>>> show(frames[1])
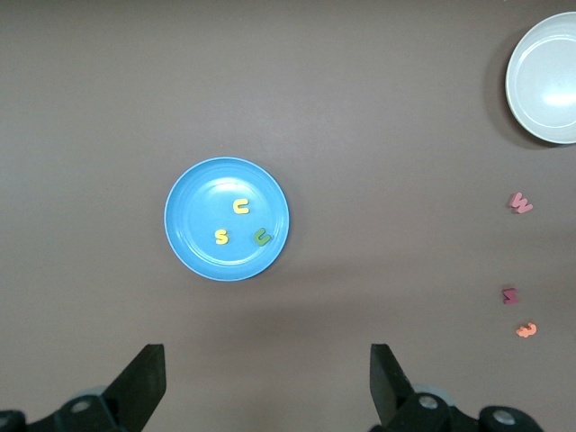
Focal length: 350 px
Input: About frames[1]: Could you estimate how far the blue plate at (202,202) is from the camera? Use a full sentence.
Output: The z-distance from the camera to the blue plate at (202,202) is 0.567 meters.
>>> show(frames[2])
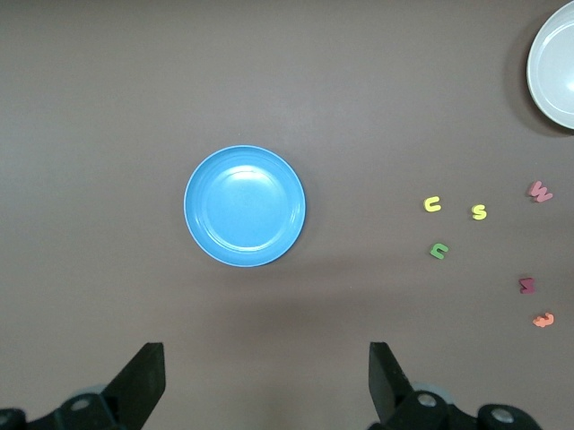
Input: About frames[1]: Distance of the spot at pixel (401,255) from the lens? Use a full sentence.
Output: From where the picture was taken, the spot at pixel (401,255) is about 0.582 meters away.
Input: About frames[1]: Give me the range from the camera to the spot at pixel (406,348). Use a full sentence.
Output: The spot at pixel (406,348) has a depth from the camera of 0.595 meters.
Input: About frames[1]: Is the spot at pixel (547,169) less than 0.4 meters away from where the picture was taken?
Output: Nope.
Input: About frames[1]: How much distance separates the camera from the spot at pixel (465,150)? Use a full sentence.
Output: The spot at pixel (465,150) sits 0.568 meters from the camera.
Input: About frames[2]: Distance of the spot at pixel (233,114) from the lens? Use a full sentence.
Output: The spot at pixel (233,114) lies at roughly 0.569 meters from the camera.
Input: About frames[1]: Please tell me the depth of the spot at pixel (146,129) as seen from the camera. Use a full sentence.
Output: In camera coordinates, the spot at pixel (146,129) has a depth of 0.561 meters.
